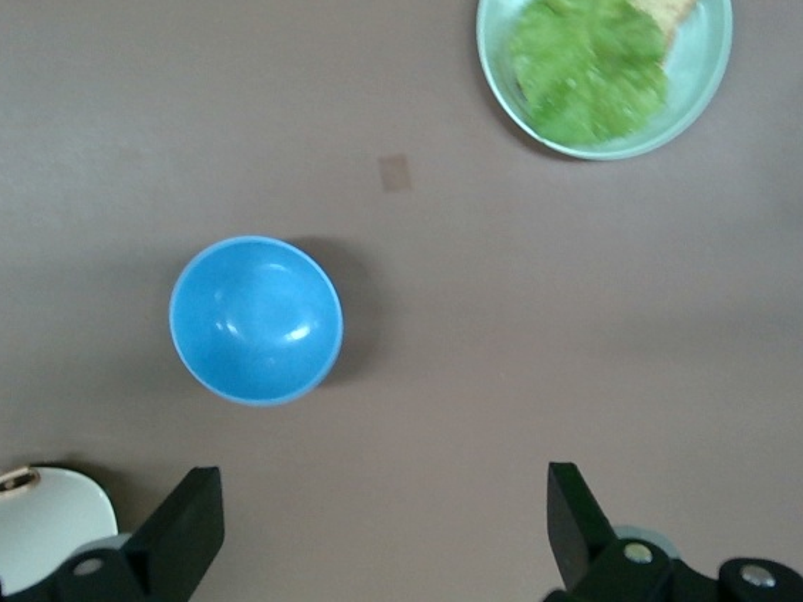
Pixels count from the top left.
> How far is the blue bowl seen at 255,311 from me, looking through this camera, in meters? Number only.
0.471
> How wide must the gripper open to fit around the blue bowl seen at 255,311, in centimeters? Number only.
13.2
